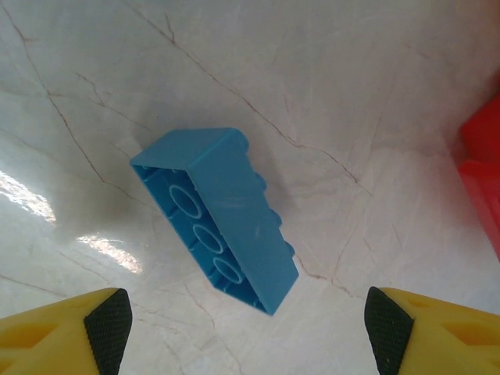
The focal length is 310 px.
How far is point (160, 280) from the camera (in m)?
0.128
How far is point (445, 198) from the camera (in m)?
0.166
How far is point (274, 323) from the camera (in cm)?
16.2
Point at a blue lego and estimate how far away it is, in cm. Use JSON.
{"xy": [219, 219], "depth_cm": 8.3}
